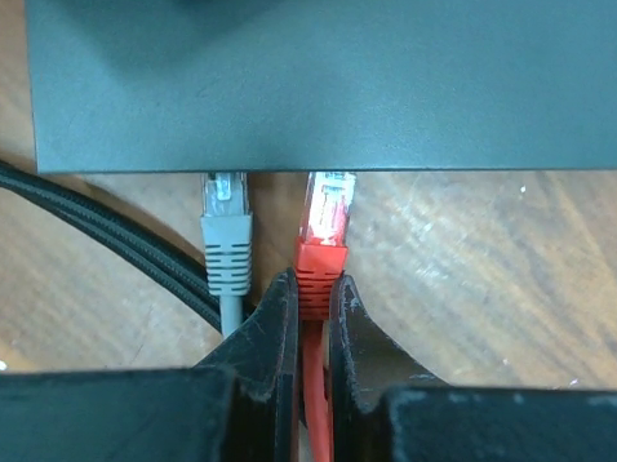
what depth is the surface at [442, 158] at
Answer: Maybe 0.126 meters.
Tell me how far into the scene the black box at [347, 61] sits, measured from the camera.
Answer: 0.120 meters, roughly.
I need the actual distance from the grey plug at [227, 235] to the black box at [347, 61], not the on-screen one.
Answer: Best guess: 0.054 meters.
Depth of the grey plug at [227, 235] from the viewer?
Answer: 0.135 meters from the camera.
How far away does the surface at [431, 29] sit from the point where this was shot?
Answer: Approximately 0.120 meters.
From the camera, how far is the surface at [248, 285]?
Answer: It's 0.141 meters away.
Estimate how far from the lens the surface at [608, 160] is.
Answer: Its depth is about 0.127 meters.
